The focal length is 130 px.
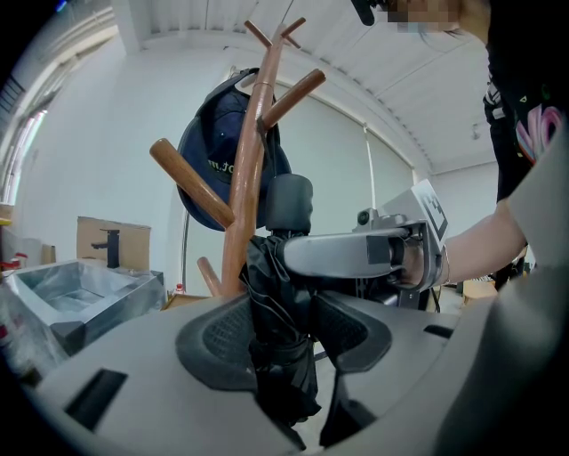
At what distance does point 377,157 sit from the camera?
1553 mm

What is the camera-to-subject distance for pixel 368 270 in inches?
3.05

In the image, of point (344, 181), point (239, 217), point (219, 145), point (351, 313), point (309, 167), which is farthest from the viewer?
point (344, 181)

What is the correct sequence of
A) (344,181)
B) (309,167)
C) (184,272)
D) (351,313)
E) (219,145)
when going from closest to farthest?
1. (351,313)
2. (219,145)
3. (184,272)
4. (309,167)
5. (344,181)

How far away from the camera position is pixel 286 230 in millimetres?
100

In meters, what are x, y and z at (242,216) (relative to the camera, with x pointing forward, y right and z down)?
(0.127, -0.041, -0.010)

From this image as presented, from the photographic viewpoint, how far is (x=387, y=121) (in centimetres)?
142.2

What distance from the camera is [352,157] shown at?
134.1cm

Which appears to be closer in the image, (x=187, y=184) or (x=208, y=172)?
(x=187, y=184)

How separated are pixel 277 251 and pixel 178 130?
919mm

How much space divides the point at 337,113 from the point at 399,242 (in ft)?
6.375

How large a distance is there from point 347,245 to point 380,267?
2.9 cm

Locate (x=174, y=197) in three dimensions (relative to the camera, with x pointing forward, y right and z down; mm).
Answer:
(576, -573, -156)

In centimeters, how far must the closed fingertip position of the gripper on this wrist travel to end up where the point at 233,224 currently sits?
8.2

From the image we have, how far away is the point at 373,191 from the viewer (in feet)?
4.792

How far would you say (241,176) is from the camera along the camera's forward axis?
0.425 ft

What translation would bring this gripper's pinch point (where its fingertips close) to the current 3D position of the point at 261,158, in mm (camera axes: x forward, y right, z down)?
(30, -34, -130)

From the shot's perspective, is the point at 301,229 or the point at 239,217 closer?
the point at 301,229

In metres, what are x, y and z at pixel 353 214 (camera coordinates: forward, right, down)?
(1.296, 0.706, -0.136)

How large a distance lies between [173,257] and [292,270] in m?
0.857

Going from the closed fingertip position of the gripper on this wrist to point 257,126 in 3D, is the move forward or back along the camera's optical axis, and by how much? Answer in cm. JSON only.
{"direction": "forward", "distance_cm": 2.3}

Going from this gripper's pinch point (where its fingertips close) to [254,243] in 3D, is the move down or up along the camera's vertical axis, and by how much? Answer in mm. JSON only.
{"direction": "up", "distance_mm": 42}

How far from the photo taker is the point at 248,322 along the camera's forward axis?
0.080m

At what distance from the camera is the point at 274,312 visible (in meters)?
0.080

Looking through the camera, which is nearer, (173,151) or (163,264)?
(173,151)

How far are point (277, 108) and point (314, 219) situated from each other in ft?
3.379

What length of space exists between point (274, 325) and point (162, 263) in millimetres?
730
